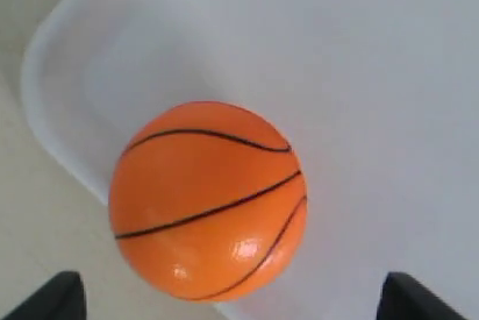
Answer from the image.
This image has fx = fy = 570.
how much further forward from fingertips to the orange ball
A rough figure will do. 3 cm more.
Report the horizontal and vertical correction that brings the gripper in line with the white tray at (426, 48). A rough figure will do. It needs 6 cm right and 4 cm up.
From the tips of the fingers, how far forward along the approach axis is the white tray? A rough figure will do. The white tray: 9 cm.
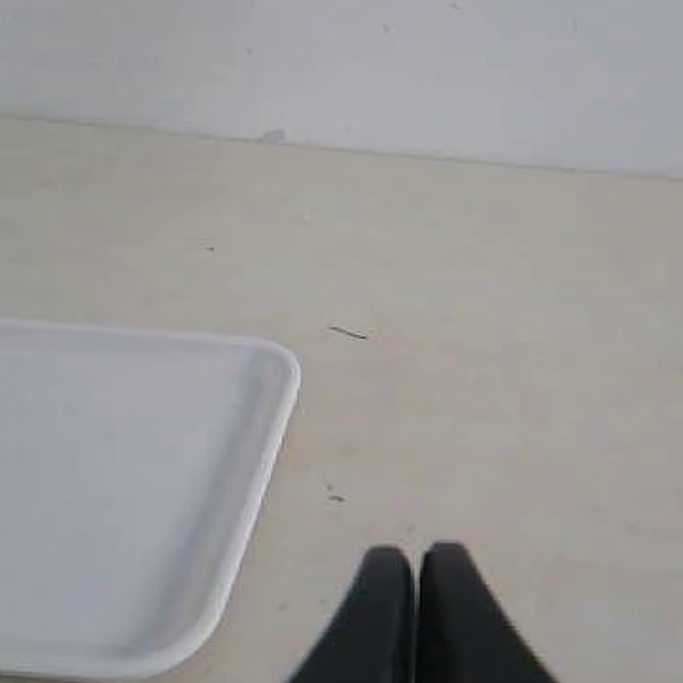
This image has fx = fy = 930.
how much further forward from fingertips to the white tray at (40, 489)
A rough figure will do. 24 cm more.
